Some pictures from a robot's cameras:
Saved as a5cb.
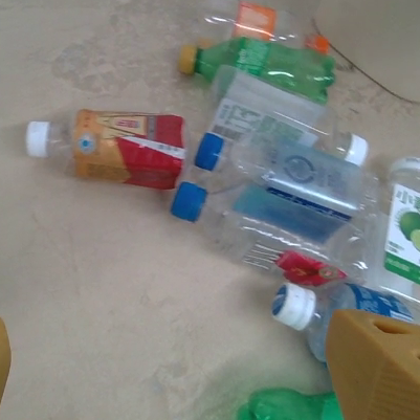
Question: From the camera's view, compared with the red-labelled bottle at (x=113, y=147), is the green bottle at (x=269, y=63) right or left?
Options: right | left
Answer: right

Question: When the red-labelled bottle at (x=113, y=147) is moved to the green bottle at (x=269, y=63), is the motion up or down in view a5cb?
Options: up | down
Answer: up

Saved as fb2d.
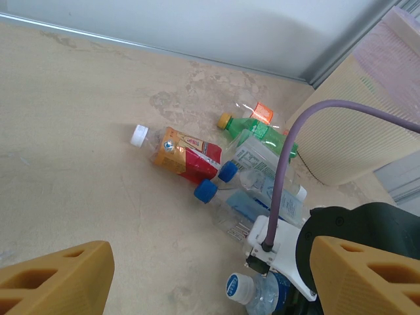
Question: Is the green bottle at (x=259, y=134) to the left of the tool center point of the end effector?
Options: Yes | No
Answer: No

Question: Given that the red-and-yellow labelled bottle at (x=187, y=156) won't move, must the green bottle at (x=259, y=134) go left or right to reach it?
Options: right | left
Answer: left

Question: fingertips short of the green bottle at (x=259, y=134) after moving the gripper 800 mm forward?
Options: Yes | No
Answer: No

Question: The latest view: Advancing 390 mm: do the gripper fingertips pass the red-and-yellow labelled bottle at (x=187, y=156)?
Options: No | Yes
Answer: Yes

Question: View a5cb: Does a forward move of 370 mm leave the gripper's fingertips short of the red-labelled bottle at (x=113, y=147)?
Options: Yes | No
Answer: No

